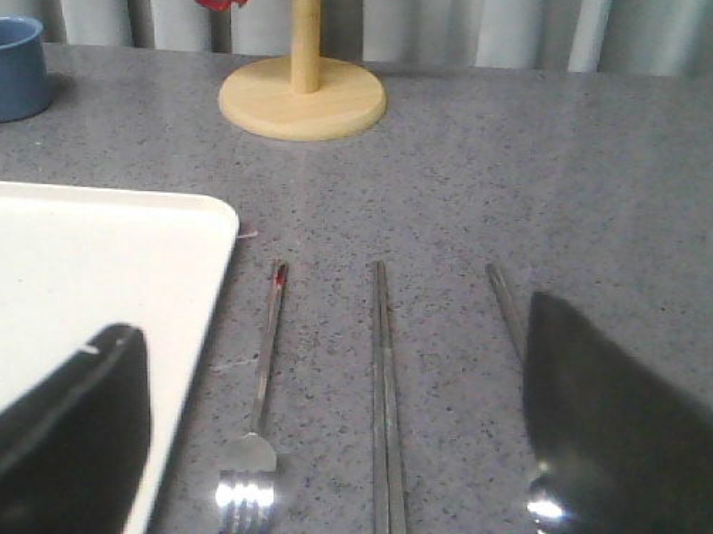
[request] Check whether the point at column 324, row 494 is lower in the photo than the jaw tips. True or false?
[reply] True.
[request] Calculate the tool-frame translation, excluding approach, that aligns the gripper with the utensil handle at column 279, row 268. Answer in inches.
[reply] 1.4 in to the left and 5.2 in down.
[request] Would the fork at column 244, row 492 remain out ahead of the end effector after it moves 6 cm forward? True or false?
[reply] True.
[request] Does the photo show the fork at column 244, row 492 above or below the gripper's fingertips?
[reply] Below.
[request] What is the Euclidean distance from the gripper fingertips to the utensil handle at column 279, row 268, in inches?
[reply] About 12.4 in.
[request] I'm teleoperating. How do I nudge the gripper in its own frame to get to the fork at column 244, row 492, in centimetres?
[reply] 4.0 cm to the left, 16.5 cm down and 14.0 cm forward.
